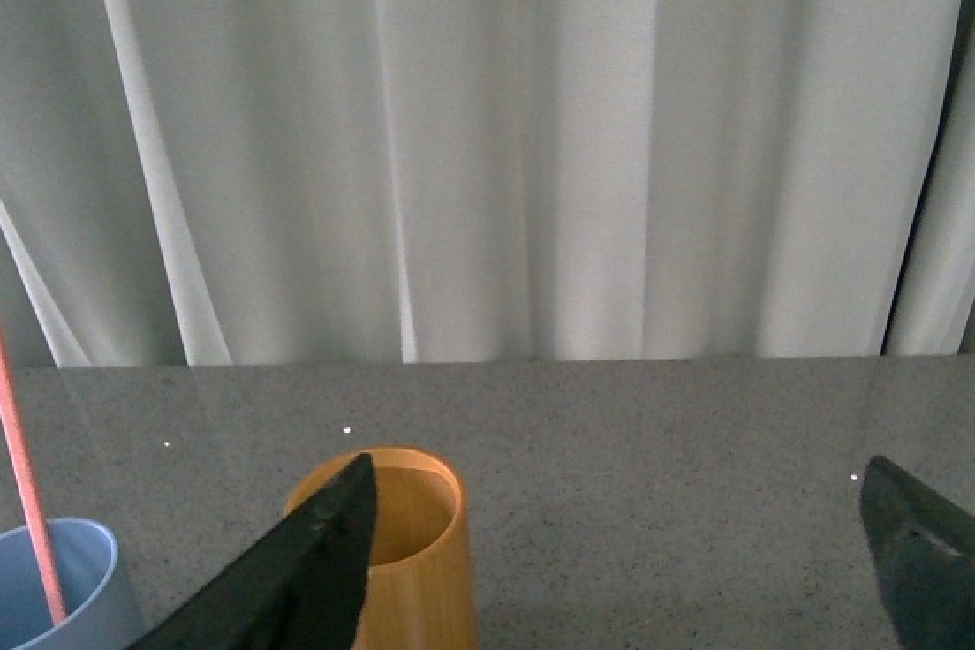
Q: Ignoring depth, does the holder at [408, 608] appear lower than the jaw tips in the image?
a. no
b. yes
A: b. yes
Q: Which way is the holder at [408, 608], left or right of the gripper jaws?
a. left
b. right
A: a. left
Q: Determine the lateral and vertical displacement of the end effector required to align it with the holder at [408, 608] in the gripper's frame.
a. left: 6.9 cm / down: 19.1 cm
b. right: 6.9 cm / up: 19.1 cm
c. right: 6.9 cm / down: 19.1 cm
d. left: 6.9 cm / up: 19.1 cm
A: a. left: 6.9 cm / down: 19.1 cm
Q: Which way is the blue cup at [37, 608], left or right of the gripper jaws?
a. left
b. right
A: a. left
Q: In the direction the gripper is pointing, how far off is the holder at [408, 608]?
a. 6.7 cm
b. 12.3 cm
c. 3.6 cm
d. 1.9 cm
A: b. 12.3 cm
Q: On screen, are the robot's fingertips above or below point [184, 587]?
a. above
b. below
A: a. above
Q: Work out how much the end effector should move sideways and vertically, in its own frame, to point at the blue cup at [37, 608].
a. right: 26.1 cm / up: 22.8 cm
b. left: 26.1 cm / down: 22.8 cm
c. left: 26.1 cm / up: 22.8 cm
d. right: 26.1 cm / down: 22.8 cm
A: b. left: 26.1 cm / down: 22.8 cm
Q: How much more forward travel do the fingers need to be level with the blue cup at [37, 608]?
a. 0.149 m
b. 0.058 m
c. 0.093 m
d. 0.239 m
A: a. 0.149 m
